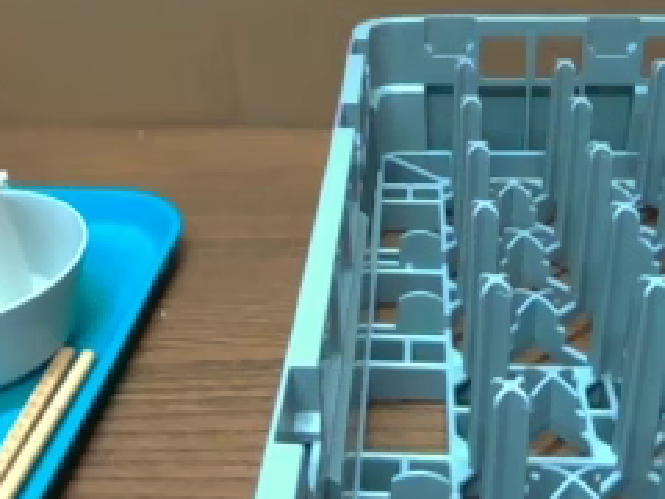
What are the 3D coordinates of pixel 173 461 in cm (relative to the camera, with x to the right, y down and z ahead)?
(-6.2, 8.2, 36.7)

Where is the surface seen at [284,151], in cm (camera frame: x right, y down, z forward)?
(-3.2, -6.7, 60.6)

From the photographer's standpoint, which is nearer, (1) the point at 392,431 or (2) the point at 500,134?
(1) the point at 392,431

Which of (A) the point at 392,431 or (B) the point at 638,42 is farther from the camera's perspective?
(B) the point at 638,42

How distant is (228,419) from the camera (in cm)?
38.6

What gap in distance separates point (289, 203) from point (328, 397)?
29.2 cm

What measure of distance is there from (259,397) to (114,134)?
12.21 inches

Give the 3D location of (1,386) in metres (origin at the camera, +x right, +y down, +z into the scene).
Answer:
(-0.140, 0.057, 0.397)

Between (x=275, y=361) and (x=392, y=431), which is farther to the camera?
(x=275, y=361)

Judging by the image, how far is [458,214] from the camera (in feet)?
1.588

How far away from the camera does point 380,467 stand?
0.311 metres

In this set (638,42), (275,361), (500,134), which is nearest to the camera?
(275,361)

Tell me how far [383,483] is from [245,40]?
38.5 centimetres

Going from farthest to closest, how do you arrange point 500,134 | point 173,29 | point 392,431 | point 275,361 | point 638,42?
point 173,29
point 500,134
point 638,42
point 275,361
point 392,431

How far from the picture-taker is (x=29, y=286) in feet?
1.328

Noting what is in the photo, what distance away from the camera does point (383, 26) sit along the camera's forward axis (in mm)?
511

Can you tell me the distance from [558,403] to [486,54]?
260 millimetres

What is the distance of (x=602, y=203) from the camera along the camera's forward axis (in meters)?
0.410

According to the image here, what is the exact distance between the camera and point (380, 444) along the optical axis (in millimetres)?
360

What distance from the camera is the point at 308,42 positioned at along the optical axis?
610 mm

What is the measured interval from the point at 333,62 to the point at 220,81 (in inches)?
3.29

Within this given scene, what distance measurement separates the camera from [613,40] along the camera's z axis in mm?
494

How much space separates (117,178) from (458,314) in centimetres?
26.4
